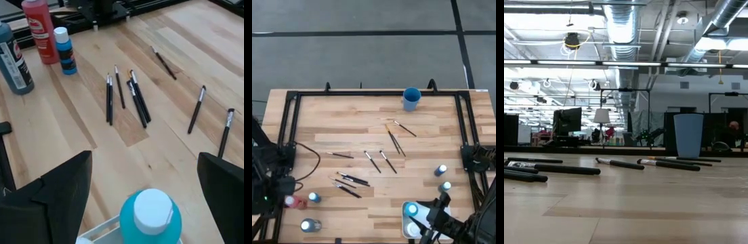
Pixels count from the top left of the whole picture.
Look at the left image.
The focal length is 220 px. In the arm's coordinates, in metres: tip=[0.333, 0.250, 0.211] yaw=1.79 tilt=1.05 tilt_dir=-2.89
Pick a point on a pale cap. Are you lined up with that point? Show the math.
Pale cap: at (150, 215)
Spot straight below the gripper: (144, 203)
Gap right in the image ≈ 0.003 m
Gap up in the image ≈ -0.008 m
Image right, in the arm's axes = (cos(yaw), sin(yaw)) = (cos(1.79), sin(1.79)) = (-0.217, 0.976)
Image up, in the arm's axes = (-sin(yaw), cos(yaw)) = (-0.976, -0.217)
Move = gap right × image right + gap up × image up = 0.003 × (-0.217, 0.976) + (-0.008) × (-0.976, -0.217) = (0.007, 0.005) m
New position = tip + move = (0.333, 0.250) + (0.007, 0.005) = (0.340, 0.255) m
Distance to move = √(0.007² + 0.005²) = 0.009 m
Lined up (within 0.02 m)? 0.009 < 0.02, so yes
